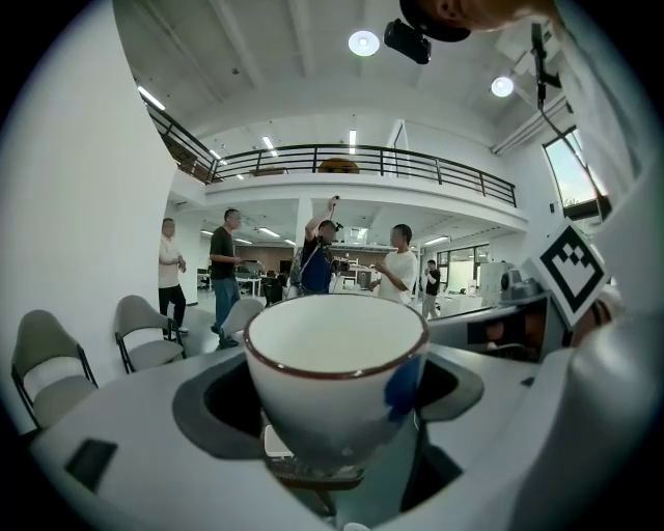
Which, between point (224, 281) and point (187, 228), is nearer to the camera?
point (224, 281)

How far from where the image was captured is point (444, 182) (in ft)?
8.48

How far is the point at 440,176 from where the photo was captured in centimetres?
254.7

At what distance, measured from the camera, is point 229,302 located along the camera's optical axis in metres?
1.69

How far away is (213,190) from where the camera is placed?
262.9 centimetres

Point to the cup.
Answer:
(334, 358)

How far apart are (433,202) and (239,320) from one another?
337.3cm

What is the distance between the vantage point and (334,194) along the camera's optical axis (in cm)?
252.5

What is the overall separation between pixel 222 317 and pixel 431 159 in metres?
4.58

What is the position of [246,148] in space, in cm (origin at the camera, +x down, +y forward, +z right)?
(-452.3, 474.1, -325.6)

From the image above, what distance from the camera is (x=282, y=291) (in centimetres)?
286.5

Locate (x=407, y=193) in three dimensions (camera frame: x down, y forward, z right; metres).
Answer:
(-1.302, 2.480, 1.341)

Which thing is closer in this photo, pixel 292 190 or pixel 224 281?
pixel 224 281

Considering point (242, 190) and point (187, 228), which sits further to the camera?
point (187, 228)

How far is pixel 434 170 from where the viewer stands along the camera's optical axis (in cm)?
270.0

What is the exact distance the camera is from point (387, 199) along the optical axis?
8.185 feet

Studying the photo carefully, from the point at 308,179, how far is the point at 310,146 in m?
1.00

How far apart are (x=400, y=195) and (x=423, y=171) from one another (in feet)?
3.59
